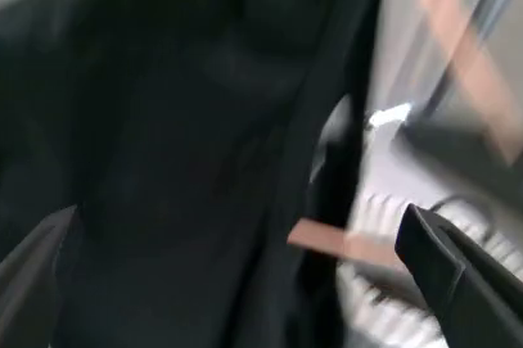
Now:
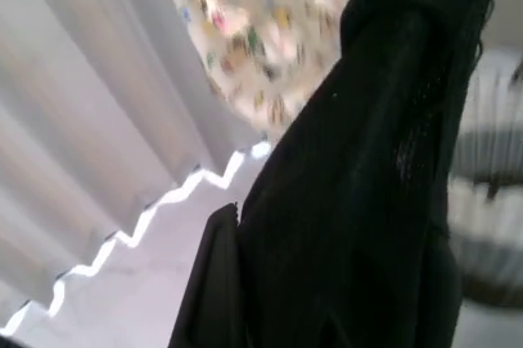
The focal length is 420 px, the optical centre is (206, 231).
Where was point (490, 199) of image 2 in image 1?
[376, 302]
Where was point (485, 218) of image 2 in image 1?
[367, 315]
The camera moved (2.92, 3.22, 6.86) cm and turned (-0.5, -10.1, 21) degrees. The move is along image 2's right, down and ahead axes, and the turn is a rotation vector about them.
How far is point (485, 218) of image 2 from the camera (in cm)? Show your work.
In image 1: (367, 315)
Lens distortion: small
Corrected for the turn = (367, 315) rotated by (0.5, 10.1, -21) degrees = (479, 236)
Parallax in y = 236 - 218 = 18 px
Pixels from centre = 236 - 231 = 5 px
Depth = (focal length · move down - pixels from centre · move ahead) / parallax = (420 · 3.22 - 5 · 6.86) / 18 = (1352.4 - 34.3) / 18 = 1318.1 / 18 = 73.2 cm
